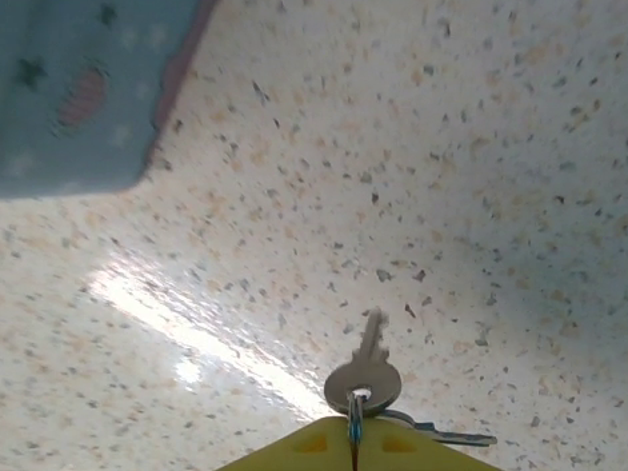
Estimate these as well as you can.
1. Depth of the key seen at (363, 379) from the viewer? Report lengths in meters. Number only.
0.095
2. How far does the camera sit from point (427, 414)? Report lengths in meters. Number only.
0.143
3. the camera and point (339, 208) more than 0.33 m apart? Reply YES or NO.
NO.
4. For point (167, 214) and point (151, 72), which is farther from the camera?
point (167, 214)
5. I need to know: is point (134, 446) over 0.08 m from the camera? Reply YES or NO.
YES.
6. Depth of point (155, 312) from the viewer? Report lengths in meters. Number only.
0.161
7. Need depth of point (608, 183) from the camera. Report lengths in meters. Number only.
0.124
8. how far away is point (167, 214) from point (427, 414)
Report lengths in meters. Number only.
0.094
